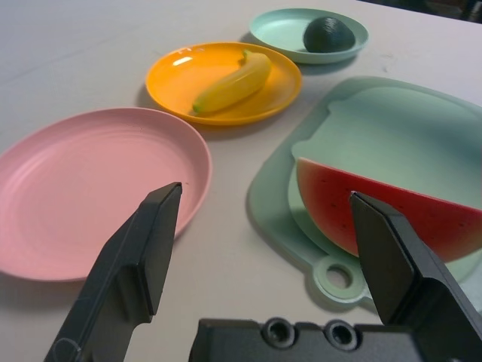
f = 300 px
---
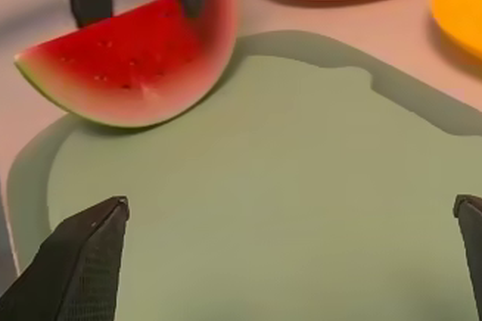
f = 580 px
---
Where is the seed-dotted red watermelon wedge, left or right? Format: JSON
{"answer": "left"}
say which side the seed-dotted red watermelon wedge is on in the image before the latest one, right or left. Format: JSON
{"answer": "right"}
